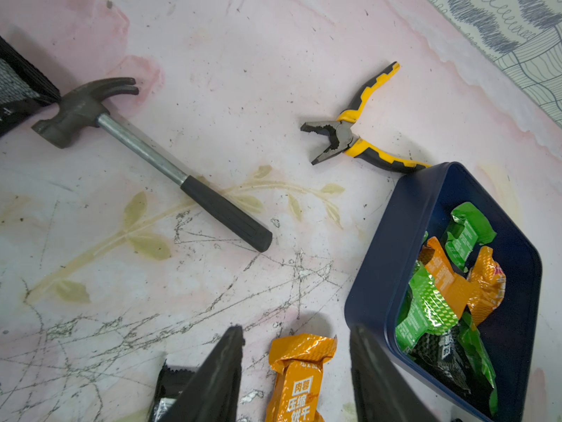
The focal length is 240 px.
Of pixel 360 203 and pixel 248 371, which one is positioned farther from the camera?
pixel 360 203

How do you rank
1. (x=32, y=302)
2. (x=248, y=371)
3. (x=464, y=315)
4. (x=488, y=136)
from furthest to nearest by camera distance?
(x=488, y=136) → (x=464, y=315) → (x=248, y=371) → (x=32, y=302)

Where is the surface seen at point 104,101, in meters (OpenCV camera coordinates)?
(-0.128, -0.075, 0.181)

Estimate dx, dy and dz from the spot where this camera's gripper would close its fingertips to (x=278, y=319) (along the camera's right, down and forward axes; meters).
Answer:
(-0.009, 0.038, 0.108)

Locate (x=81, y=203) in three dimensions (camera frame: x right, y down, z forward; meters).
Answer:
(-0.134, -0.005, 0.169)

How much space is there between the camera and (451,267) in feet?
0.850

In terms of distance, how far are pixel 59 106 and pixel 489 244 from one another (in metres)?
0.452

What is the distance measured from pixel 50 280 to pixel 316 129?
22.5 centimetres

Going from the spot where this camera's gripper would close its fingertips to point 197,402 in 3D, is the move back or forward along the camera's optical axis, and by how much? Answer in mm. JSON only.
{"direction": "back", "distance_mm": 33}

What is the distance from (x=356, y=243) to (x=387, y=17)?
292mm

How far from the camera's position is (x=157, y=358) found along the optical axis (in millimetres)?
172

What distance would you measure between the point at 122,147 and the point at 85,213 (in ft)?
0.161

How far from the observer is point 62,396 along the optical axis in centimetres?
15.4

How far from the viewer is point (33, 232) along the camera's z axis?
159 millimetres

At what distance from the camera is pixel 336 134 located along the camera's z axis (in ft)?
0.757

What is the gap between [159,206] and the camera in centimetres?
18.4

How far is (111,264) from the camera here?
6.70 inches

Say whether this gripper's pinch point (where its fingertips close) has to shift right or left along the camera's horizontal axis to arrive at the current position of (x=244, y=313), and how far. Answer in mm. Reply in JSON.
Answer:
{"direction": "left", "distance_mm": 35}

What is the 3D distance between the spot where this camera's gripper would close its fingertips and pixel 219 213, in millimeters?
115

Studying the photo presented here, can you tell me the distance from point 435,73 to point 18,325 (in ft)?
1.600

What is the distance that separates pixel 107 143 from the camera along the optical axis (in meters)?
0.178

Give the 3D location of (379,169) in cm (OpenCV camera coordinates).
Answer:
(11.5, -4.5, 26.6)

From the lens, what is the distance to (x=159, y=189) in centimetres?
18.6

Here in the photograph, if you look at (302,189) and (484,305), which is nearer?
(302,189)

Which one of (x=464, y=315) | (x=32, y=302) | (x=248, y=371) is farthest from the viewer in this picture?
(x=464, y=315)

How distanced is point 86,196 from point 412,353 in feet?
0.920
